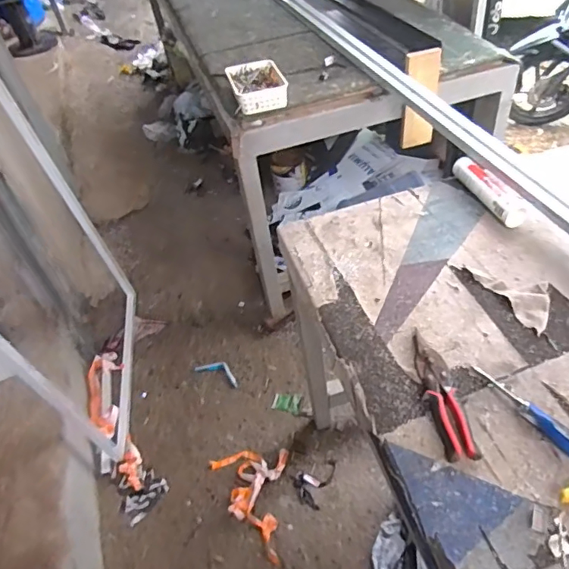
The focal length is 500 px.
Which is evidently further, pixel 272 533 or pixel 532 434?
pixel 272 533

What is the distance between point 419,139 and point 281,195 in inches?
38.38

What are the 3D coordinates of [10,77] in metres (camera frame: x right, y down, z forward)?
(-0.997, -0.759, 1.937)

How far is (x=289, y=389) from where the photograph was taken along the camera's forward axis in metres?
1.72

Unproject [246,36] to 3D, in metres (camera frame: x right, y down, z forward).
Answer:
(-0.130, -0.877, 1.803)

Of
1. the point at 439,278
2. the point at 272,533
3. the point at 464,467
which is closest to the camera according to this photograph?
the point at 464,467

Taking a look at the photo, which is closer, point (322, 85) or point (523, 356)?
point (523, 356)

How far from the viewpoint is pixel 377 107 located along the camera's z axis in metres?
1.45

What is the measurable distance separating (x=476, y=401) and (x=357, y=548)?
0.81 m

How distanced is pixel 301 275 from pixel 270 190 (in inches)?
58.51

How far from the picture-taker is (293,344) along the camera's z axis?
1.82 m

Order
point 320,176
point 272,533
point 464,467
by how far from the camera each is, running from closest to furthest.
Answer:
point 464,467
point 272,533
point 320,176

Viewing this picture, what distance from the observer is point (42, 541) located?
119.7cm

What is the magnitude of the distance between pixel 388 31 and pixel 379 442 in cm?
148.7

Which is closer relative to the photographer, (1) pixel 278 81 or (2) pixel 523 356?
(2) pixel 523 356

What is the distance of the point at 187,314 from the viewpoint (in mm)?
1986

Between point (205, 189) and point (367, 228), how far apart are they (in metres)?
1.69

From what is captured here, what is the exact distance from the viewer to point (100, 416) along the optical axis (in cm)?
170.2

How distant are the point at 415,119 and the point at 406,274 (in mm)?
724

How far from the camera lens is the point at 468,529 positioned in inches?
23.97

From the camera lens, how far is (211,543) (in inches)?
55.35

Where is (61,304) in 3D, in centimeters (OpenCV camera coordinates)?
(-71.4, 6.6, 168.7)

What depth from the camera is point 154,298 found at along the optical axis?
6.708 ft
